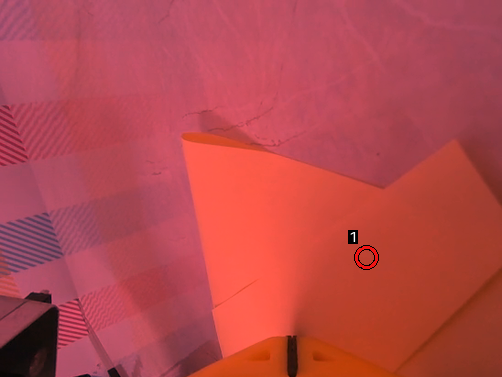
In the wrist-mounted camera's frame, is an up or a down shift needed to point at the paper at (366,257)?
up

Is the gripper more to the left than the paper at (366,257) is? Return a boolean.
true

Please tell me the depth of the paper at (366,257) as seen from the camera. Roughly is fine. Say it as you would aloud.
seven centimetres

